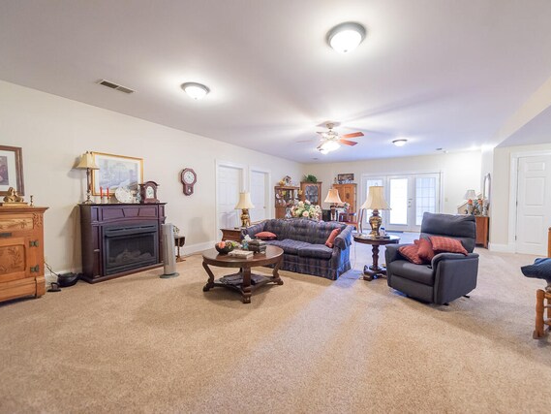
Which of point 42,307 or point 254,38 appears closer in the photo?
point 254,38

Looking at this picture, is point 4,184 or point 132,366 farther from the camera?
point 4,184

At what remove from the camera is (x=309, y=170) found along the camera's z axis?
9.50 meters

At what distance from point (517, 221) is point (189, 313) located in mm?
6561

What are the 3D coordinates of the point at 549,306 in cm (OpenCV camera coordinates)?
(240, 87, 211)

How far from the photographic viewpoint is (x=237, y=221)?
6.55 metres

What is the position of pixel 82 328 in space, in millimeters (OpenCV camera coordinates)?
(-1740, 1095, 2251)

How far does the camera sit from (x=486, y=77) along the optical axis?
268 centimetres

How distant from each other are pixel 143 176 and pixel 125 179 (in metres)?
0.33

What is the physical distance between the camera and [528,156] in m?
4.90

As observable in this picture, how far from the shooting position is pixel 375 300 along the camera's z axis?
2820mm

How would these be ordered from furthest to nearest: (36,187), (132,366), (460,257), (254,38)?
(36,187)
(460,257)
(254,38)
(132,366)

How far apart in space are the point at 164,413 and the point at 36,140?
3.70 meters

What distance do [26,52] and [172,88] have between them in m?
1.30

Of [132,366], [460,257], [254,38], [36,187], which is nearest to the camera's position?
[132,366]

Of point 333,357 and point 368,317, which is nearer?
point 333,357

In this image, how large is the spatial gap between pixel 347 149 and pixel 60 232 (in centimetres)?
621

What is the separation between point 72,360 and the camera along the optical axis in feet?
5.94

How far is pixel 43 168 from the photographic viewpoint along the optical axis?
330cm

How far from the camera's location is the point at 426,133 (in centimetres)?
497

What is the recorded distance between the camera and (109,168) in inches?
154

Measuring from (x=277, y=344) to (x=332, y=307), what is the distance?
2.92 ft

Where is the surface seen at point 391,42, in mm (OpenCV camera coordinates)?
(1008, -1423, 2105)
